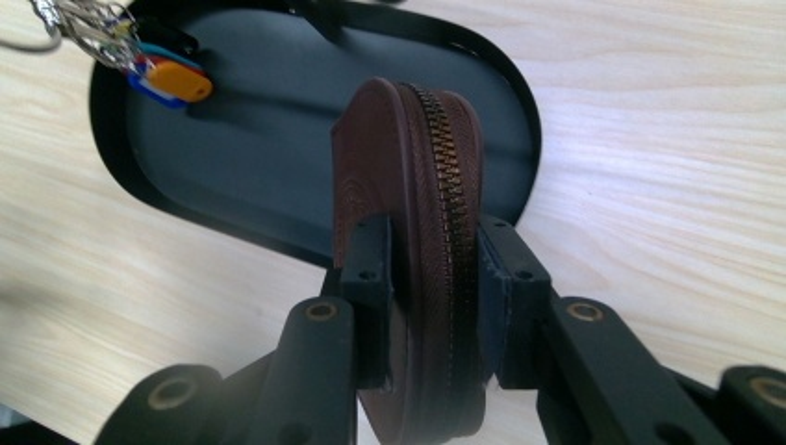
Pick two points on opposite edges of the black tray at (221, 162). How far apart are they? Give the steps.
Physical span ≈ 14.8 cm
Edges: (309, 259), (318, 33)
Apparent span = √((318 − 309)² + (259 − 33)²) = 226 px
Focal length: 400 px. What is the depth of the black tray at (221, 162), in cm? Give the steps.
Distance from the camera = focal length × physical span ÷ apparent span = 400 × 14.8 ÷ 226 = 26.2 cm
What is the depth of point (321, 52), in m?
0.261
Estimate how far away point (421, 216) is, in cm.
9.4
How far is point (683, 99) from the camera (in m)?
0.220
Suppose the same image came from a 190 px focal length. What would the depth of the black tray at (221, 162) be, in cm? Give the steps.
Distance from the camera = focal length × physical span ÷ apparent span = 190 × 14.8 ÷ 226 = 12.4 cm
